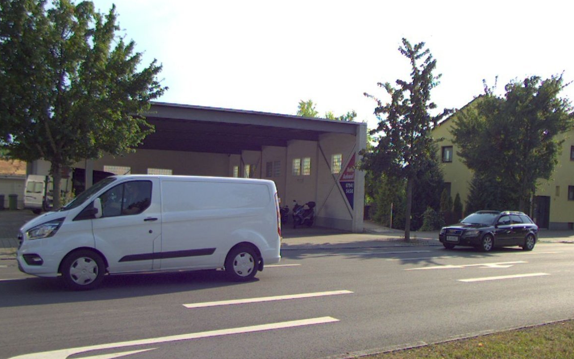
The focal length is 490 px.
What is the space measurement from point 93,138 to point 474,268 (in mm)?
11021

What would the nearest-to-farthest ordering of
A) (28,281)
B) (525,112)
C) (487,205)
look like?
(28,281) < (525,112) < (487,205)

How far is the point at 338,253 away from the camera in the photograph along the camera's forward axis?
14190mm

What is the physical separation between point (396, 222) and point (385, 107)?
37.3 ft

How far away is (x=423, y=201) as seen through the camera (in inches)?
1330

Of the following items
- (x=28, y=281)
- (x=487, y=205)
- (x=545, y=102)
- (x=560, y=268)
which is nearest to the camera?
(x=28, y=281)

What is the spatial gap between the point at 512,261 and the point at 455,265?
2.09 metres

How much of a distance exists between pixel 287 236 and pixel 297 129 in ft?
58.4

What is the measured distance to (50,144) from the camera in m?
13.2

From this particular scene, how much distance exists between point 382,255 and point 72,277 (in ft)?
27.6

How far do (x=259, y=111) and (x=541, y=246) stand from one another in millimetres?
12304

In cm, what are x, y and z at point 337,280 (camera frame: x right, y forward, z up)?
(97, 928, -186)

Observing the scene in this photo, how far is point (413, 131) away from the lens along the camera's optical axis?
2062cm

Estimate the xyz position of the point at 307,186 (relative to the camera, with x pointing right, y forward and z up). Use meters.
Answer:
(1.18, 28.53, -0.40)

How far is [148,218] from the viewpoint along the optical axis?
846 cm

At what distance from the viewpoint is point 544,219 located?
3419cm

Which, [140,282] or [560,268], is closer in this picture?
[140,282]

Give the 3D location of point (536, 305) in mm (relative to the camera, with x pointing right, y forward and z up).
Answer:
(3699, 7286, -1806)

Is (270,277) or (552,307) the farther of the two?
(270,277)

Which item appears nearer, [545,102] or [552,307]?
[552,307]

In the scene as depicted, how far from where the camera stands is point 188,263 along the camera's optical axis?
8868 mm

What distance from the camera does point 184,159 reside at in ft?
129

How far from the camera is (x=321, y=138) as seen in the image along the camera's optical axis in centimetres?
2736
